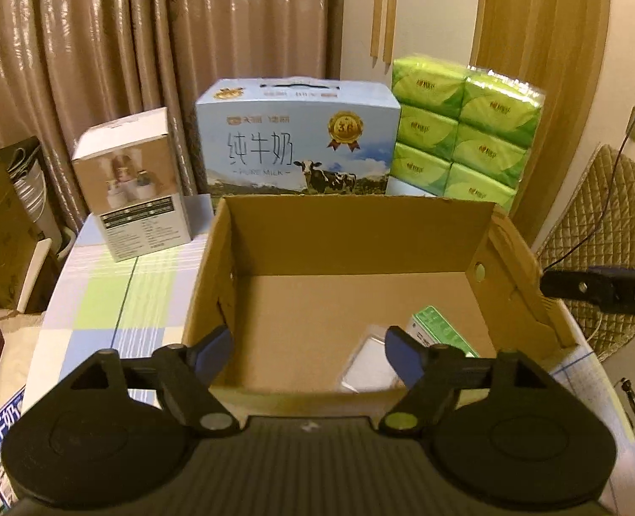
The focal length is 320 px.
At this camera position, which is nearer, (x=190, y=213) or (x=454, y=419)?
(x=454, y=419)

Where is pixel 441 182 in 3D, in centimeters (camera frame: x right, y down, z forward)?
(23.6, -14.2, 55.5)

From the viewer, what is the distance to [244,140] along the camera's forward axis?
0.402m

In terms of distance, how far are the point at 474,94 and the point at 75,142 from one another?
1.473 m

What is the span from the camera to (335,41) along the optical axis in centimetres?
107.4

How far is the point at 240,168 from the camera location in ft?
1.423

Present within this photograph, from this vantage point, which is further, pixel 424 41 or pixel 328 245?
pixel 424 41

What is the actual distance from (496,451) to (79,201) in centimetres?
167.5

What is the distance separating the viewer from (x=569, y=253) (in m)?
0.678

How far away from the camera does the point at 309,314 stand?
38.2 centimetres

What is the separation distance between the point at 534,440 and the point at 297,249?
13.88 inches

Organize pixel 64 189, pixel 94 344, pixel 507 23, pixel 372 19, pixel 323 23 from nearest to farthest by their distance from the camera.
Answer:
pixel 94 344 < pixel 507 23 < pixel 372 19 < pixel 323 23 < pixel 64 189

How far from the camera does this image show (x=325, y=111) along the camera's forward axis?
377 millimetres

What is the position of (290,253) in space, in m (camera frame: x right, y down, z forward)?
(-0.033, -0.005, 0.392)

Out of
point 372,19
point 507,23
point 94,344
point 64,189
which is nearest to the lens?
point 94,344

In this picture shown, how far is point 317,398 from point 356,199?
0.718ft

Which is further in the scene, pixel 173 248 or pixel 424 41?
pixel 424 41

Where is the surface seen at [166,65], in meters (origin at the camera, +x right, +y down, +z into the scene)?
(-0.580, -0.745, 0.949)

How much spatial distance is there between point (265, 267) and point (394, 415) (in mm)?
355

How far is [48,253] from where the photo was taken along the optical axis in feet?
3.040

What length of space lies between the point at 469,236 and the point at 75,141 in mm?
1493

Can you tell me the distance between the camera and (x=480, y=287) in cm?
39.3

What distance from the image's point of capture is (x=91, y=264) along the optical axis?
413 millimetres
